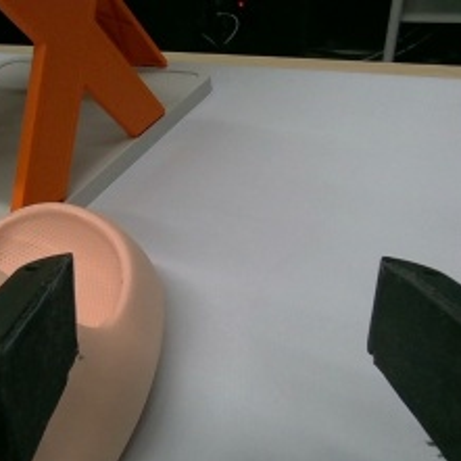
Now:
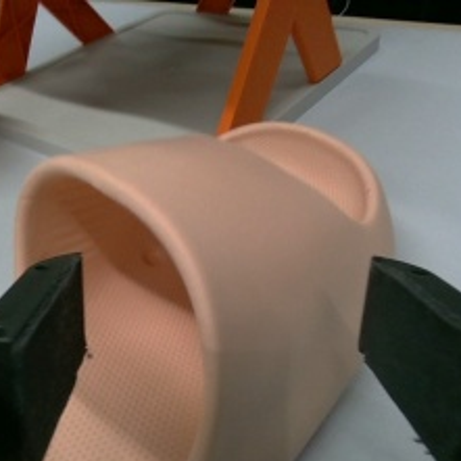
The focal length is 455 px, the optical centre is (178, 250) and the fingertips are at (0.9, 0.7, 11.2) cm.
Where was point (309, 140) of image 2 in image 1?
[81, 223]
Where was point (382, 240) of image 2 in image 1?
[133, 336]
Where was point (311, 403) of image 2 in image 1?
out of view
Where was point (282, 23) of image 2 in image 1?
[69, 89]
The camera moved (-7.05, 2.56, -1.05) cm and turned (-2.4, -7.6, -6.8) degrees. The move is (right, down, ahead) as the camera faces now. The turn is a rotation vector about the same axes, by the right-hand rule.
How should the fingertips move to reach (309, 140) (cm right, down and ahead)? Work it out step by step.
Same point in image 1: (81, 223)
Lens distortion: small
Without the rotation = (81, 223) rotated by (2.4, 7.6, 6.8) degrees = (147, 197)
Shift in x = 147 - 309 = -162 px
Pixels from centre = 147 - 178 = -31 px
Depth = (focal length * move right - pixels from centre * move ahead) / shift = (455 * (-7.05) - (-31) * (-1.05)) / (-162) = (-3207.75 - 32.55) / (-162) = -3240.3 / (-162) = 20.0 cm
Right of the camera = (x - centre x) * depth / focal length = (309 - 178) * 20.0 / 455 = 5.8 cm
Down from the camera = (y - centre y) * depth / focal length = (140 - 250) * 20.0 / 455 = -4.8 cm
From the fingertips = (right, down, depth) - fingertips = (5.8, -4.8, 20.0) - (0.9, 0.7, 11.2) = (4.9, -5.5, 8.8) cm
Between the fingers? no
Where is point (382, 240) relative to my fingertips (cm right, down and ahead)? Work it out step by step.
Same point in image 1: (133, 336)
Lens distortion: small
Without the rotation = (133, 336) rotated by (2.4, 7.6, 6.8) degrees = (185, 314)
Shift in x = 185 - 382 = -197 px
Pixels from centre = 185 - 178 = 7 px
Depth = (focal length * move right - pixels from centre * move ahead) / shift = (455 * (-7.05) - 7 * (-1.05)) / (-197) = (-3207.75 - (-7.35)) / (-197) = -3200.4 / (-197) = 16.2 cm
Right of the camera = (x - centre x) * depth / focal length = (382 - 178) * 16.2 / 455 = 7.3 cm
Down from the camera = (y - centre y) * depth / focal length = (240 - 250) * 16.2 / 455 = -0.4 cm
From the fingertips = (right, down, depth) - fingertips = (7.3, -0.4, 16.2) - (0.9, 0.7, 11.2) = (6.4, -1.1, 5.0) cm
Between the fingers? no
